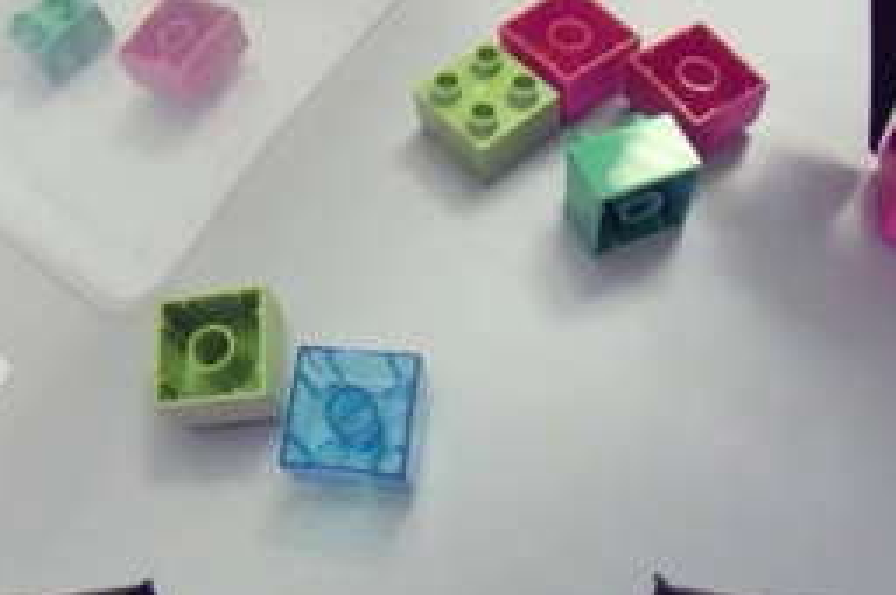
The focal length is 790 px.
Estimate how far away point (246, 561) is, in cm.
20.9
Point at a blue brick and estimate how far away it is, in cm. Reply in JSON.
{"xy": [355, 414], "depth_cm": 19.5}
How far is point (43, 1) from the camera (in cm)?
26.3
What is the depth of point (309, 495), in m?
0.212
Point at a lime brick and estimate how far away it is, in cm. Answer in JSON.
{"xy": [218, 355], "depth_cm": 21.5}
